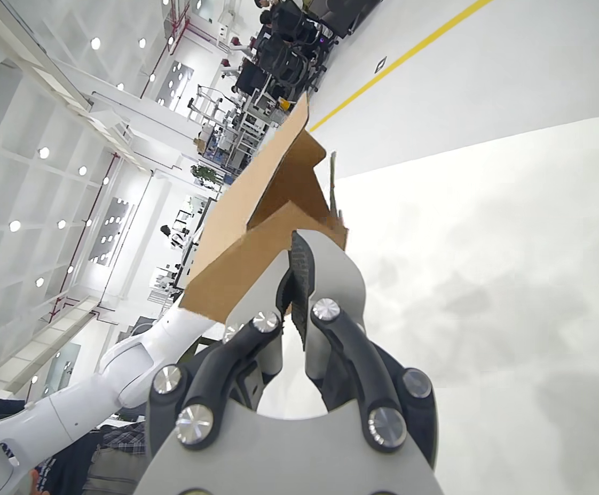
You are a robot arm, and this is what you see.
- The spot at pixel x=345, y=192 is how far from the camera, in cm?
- 64.2 centimeters
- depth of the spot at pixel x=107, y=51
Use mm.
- 4624 millimeters
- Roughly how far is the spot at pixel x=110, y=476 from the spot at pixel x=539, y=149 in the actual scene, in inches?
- 39.4 inches
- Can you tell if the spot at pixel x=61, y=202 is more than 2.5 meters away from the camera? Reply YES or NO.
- YES
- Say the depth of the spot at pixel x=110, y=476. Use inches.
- 21.4 inches
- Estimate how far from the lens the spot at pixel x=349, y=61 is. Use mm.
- 3082 millimeters
